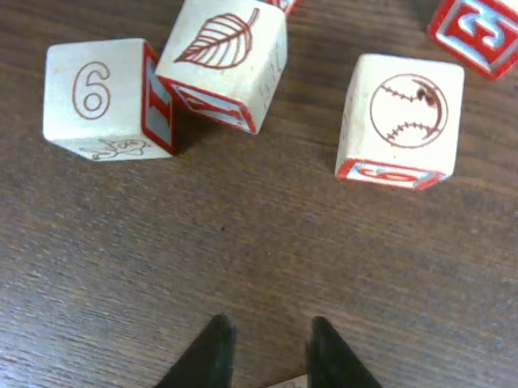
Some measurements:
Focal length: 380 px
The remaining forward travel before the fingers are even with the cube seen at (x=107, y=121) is 38 millimeters.
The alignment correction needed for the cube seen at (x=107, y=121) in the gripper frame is 48 millimeters to the left and 45 millimeters up.
